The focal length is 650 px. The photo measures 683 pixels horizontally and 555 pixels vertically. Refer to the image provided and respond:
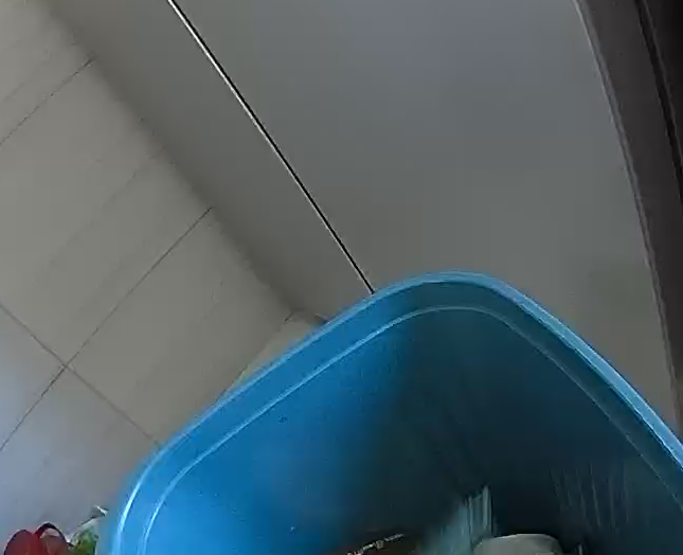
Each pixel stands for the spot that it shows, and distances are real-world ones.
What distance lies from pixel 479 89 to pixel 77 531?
1.211 m

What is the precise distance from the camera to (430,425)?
0.293 meters

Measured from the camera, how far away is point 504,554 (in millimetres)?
306

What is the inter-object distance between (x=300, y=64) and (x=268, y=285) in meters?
0.794

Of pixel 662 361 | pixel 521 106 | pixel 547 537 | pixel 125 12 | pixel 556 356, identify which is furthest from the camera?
pixel 125 12

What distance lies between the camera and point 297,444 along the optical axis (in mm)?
283

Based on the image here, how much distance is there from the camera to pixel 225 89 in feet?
2.771

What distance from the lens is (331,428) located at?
0.286m

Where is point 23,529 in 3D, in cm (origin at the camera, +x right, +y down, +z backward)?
(-68.3, 48.9, -117.9)

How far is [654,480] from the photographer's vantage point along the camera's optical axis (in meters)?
0.168

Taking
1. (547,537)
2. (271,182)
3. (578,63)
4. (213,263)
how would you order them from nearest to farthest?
1. (547,537)
2. (578,63)
3. (271,182)
4. (213,263)

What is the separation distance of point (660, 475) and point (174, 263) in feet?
3.991

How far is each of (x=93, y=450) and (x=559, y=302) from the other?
1007mm

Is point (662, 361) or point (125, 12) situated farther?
point (125, 12)

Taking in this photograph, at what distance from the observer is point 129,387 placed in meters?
1.290

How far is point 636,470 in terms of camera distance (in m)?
0.180

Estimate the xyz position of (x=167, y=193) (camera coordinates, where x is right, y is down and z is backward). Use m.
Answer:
(-0.341, -0.176, -1.257)

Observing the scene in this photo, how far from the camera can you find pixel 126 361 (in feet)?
4.180

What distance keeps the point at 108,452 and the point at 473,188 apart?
3.289 feet

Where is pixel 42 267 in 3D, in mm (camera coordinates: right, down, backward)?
(-556, -42, -1133)

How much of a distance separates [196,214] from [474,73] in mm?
881

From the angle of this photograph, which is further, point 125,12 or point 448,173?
point 125,12

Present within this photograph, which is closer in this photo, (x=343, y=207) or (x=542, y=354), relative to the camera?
(x=542, y=354)
